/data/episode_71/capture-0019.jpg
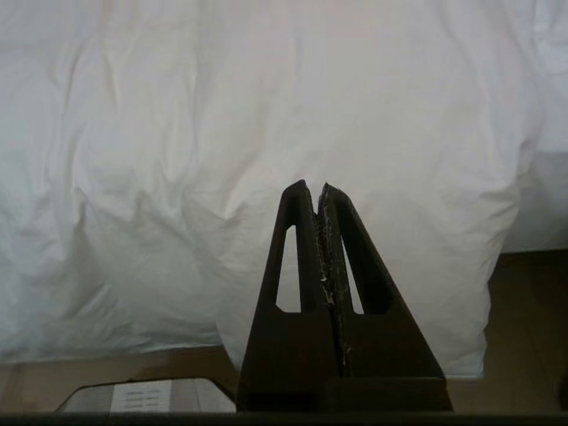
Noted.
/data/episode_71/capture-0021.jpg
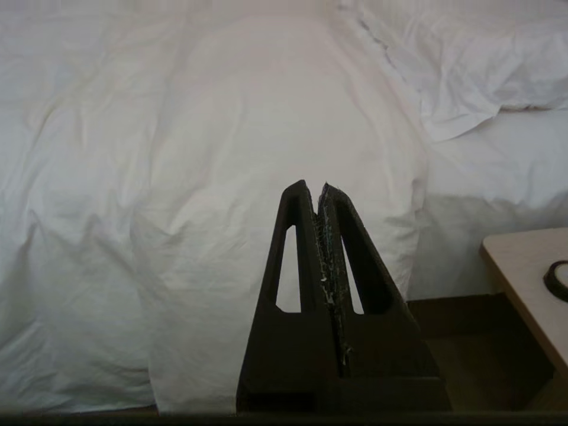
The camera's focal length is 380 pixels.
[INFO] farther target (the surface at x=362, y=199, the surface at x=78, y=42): The surface at x=78, y=42.
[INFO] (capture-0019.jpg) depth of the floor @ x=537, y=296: 0.859 meters.
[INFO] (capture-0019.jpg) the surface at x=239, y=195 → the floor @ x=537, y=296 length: 0.795 meters.
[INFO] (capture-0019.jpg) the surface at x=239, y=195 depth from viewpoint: 0.424 meters.
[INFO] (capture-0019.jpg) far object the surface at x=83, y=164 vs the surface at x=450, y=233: The surface at x=83, y=164.
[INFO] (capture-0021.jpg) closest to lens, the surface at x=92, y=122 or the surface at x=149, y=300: The surface at x=149, y=300.
